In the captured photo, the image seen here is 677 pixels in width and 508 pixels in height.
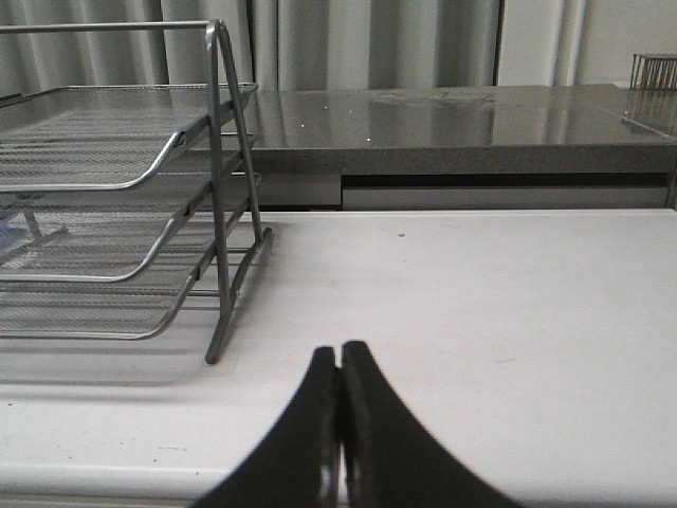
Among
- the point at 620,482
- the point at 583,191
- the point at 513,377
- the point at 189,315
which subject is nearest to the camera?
the point at 620,482

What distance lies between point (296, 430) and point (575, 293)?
0.515 meters

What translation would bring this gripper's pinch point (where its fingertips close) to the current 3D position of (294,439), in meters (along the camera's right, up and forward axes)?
(-0.009, 0.003, -0.041)

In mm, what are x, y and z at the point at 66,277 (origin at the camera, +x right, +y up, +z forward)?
(-191, -26, 373)

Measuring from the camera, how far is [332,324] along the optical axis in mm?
489

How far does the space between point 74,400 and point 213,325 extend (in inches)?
5.13

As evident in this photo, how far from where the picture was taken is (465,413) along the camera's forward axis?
1.240 ft

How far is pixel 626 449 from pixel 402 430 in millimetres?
341

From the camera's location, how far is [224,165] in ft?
1.683

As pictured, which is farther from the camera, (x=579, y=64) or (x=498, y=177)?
(x=579, y=64)

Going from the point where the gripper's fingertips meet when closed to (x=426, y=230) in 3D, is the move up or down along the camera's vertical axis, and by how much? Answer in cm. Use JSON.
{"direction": "up", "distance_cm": 4.7}

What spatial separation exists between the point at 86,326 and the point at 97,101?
328 mm

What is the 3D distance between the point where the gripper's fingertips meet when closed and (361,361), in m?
0.016

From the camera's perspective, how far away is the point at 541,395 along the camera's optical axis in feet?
1.293

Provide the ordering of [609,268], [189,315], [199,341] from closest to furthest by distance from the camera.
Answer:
[199,341], [189,315], [609,268]

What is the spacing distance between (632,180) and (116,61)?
1.174 meters

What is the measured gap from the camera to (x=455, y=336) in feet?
1.531

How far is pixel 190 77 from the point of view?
131.9 centimetres

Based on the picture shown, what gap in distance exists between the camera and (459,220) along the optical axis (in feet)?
2.335

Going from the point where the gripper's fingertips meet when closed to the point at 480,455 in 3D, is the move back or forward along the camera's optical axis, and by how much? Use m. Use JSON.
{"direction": "forward", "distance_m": 0.227}

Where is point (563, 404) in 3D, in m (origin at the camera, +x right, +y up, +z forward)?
(0.167, -0.119, 0.384)

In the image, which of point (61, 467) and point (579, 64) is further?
point (579, 64)

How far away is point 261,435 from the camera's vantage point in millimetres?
365

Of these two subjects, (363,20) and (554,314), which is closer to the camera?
(554,314)

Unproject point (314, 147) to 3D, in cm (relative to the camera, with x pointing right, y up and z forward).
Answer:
(-2.8, 13.1, 72.6)

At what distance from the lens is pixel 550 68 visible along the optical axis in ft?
3.974

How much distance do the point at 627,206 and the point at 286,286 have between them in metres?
0.502
